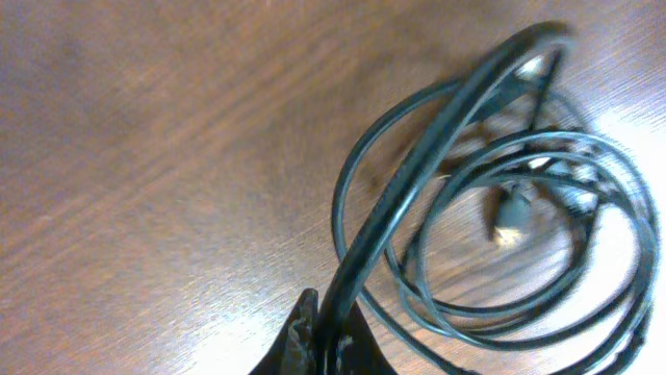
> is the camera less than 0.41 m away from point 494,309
Yes
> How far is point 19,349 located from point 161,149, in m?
0.154
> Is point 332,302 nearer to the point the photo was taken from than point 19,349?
Yes
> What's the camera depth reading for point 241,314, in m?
0.196
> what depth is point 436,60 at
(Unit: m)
0.156
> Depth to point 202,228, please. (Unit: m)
0.177
